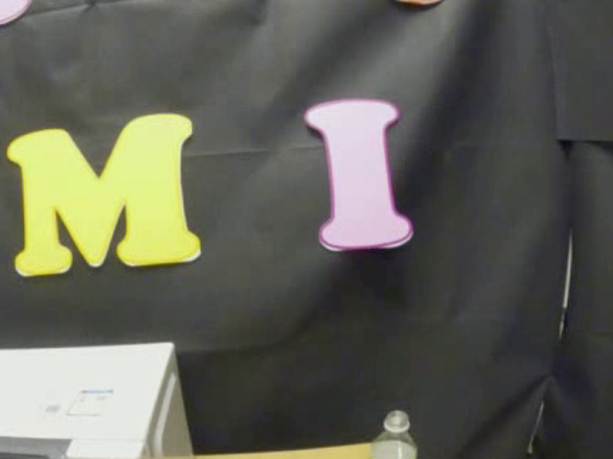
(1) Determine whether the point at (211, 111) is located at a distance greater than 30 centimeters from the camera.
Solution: Yes.
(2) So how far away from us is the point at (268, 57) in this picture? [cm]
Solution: 78.7 centimeters.
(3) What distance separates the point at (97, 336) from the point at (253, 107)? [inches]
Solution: 22.2 inches.
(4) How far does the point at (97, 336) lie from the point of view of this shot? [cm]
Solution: 77.1 centimeters.
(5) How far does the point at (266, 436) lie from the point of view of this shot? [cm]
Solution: 82.5 centimeters.
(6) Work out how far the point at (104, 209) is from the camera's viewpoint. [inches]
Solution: 30.2 inches.
